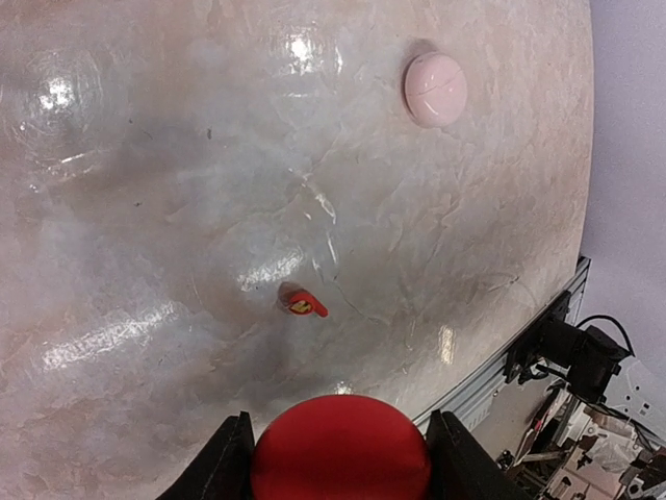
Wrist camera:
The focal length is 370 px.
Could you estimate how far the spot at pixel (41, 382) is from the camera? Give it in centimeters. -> Maybe 13.5 cm.
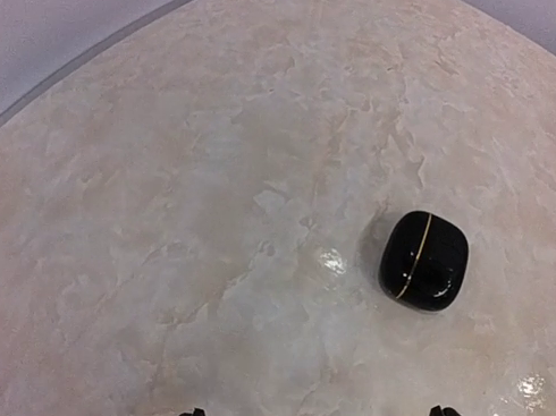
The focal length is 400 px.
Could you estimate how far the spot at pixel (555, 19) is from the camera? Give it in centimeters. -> Maybe 40.6 cm.
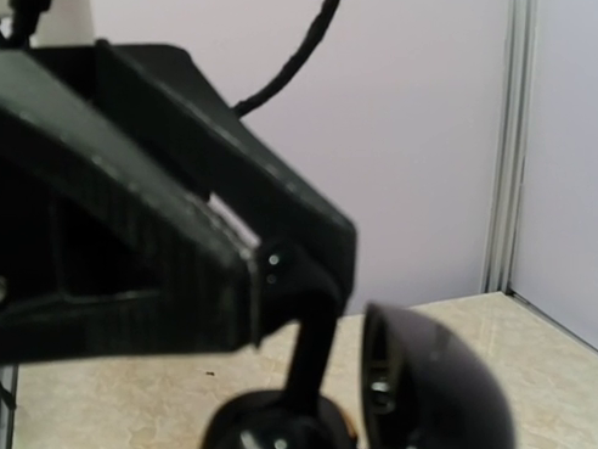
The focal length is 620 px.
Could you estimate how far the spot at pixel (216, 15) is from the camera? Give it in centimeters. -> Maybe 72.3 cm.
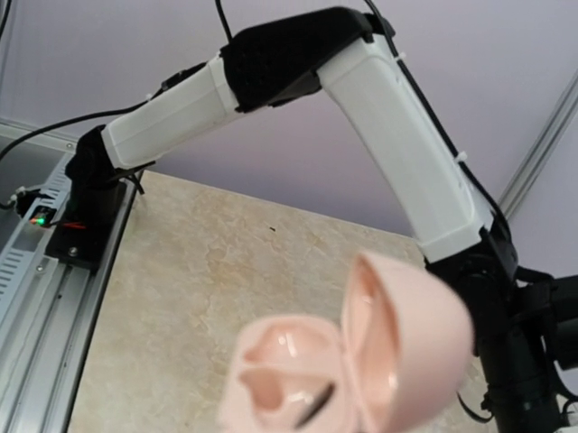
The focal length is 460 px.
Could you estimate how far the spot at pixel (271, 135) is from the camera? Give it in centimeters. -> Maybe 81.0 cm.
